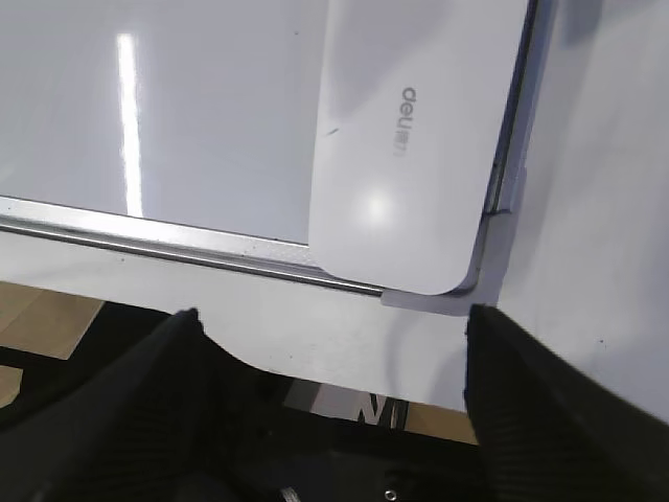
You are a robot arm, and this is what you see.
<question>how much do we translate the arm in the plane perpendicular to the gripper's axis to target the eraser located at x=418, y=137
Options: 3 cm left, 3 cm up | 3 cm right, 3 cm down | 3 cm left, 3 cm down | 3 cm right, 3 cm up</question>
<answer>3 cm right, 3 cm up</answer>
<question>What's the depth of the eraser located at x=418, y=137 in this frame?
Options: 8 cm | 17 cm | 4 cm</question>
<answer>17 cm</answer>
